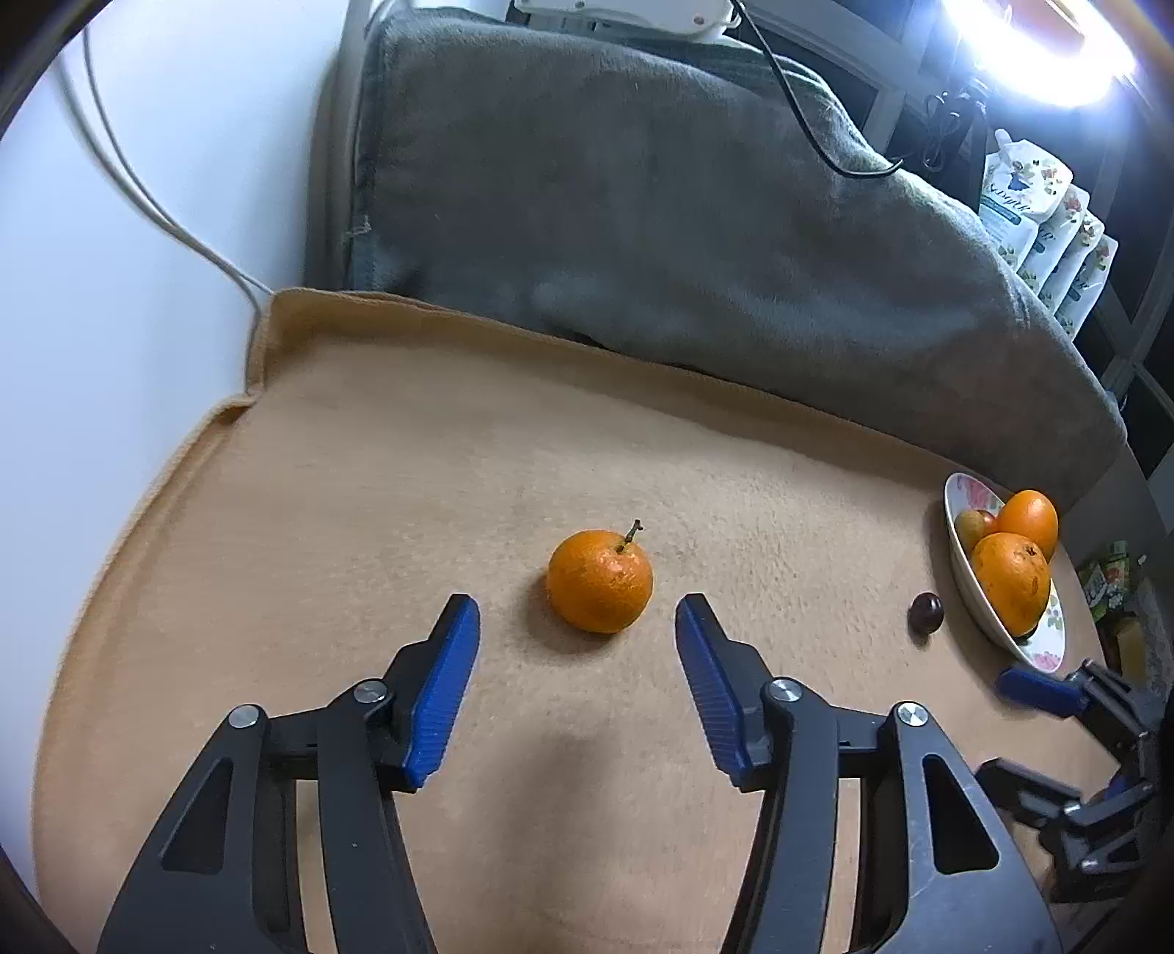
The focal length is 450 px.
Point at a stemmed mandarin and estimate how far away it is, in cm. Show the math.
Pixel: (600, 580)
Edges: (544, 594), (653, 571)
Span in pixels = sqrt((653 - 544)**2 + (594 - 571)**2) = 111 px
True span ~ 3.6 cm
Depth = focal length * true span / span in pixels = 450 * 3.6 / 111 = 14.6 cm
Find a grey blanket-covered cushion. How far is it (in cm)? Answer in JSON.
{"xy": [661, 206], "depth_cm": 19.0}
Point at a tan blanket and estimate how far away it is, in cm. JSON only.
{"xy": [367, 514], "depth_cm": 15.8}
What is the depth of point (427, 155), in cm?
17.9
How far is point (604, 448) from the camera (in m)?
0.213
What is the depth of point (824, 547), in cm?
20.7
